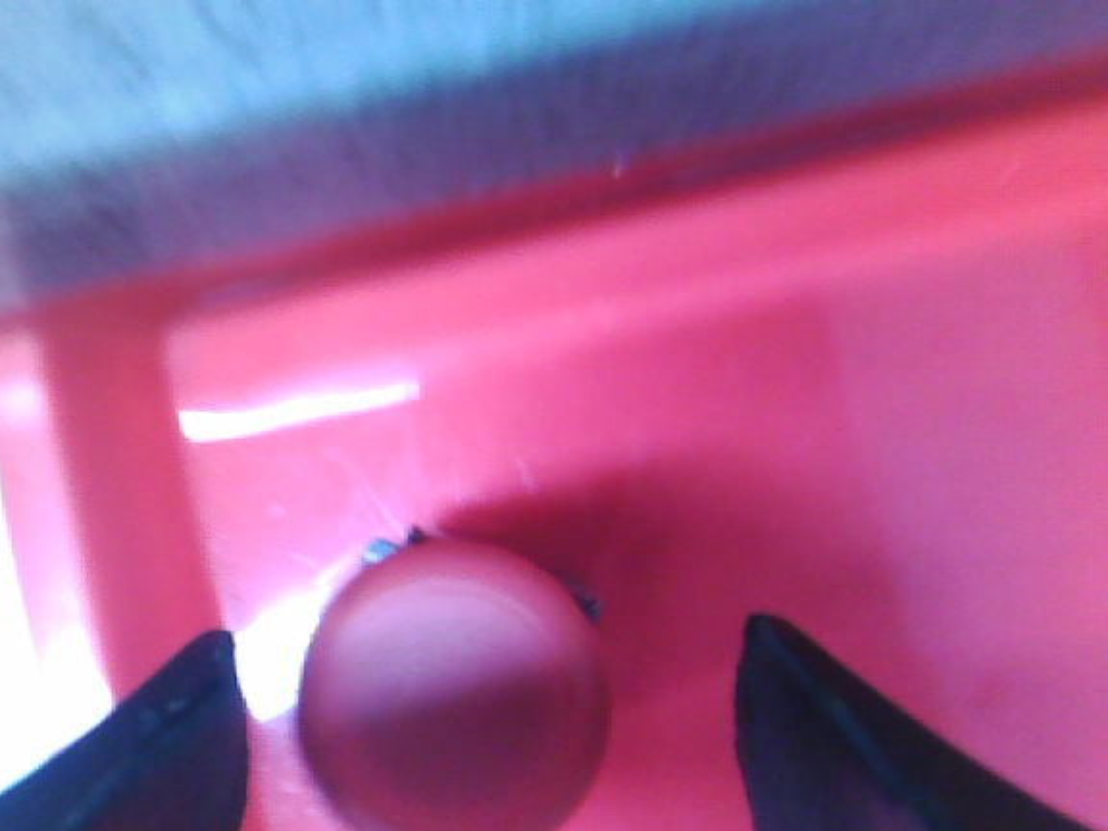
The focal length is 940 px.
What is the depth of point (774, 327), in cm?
19.2
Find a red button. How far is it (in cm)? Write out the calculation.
Location: (456, 695)
Endpoints: (301, 677), (606, 732)
Apparent size = √((606 − 301)² + (732 − 677)²) = 310 px
Real size ≈ 3.9 cm
Depth = focal length × real size / apparent size = 940 × 3.9 / 310 = 11.8 cm
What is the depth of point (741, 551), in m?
0.190
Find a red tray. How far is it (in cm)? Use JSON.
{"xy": [743, 385], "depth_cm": 19.2}
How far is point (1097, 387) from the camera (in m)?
0.189
